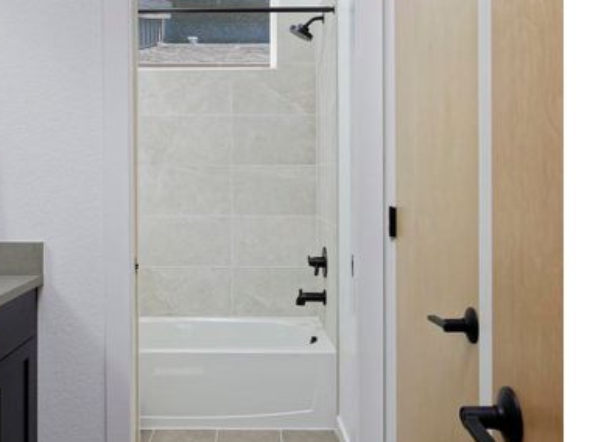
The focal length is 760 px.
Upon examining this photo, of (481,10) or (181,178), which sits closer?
(481,10)

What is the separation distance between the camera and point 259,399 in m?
3.50

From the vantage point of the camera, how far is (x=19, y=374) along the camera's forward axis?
2081 mm

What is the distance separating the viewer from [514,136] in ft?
3.57

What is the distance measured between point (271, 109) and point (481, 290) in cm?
314

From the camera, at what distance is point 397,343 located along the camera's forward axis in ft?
6.93

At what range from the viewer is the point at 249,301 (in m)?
4.30

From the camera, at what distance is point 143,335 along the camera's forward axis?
13.3 feet

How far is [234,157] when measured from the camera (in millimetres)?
4286

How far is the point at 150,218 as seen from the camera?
14.0 feet

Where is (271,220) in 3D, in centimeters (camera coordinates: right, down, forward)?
(-14, -1, 432)

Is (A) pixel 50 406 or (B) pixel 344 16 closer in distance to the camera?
(A) pixel 50 406

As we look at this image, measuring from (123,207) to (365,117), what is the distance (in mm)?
745

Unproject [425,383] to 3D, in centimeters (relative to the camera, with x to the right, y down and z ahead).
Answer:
(29, 36, 175)

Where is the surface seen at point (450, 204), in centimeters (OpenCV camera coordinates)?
(30, -3, 150)

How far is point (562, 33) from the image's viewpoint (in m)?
0.90

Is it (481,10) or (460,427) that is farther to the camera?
(460,427)

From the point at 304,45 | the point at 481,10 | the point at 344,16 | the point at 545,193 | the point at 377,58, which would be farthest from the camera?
the point at 304,45

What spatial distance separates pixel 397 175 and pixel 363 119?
213 millimetres

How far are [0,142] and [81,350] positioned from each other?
2.16 ft

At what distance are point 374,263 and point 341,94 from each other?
3.91 ft

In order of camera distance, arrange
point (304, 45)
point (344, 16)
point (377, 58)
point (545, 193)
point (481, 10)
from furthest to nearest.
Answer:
point (304, 45)
point (344, 16)
point (377, 58)
point (481, 10)
point (545, 193)

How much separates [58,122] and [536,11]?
1552 mm
